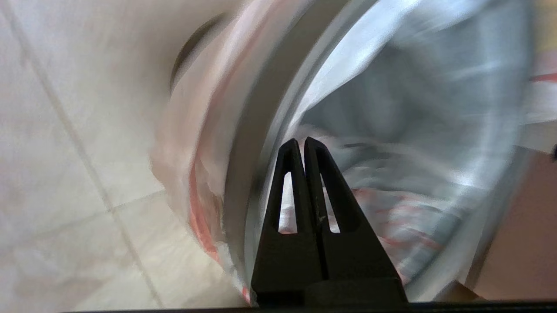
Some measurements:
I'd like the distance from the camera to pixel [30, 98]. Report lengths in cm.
29.9 cm
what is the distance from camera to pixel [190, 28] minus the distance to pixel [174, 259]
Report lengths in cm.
-11.0 cm
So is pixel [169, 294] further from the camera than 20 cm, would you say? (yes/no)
Yes
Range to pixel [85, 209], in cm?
36.5 cm
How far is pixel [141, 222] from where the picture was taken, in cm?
40.9 cm
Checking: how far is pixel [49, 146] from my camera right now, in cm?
32.1 cm
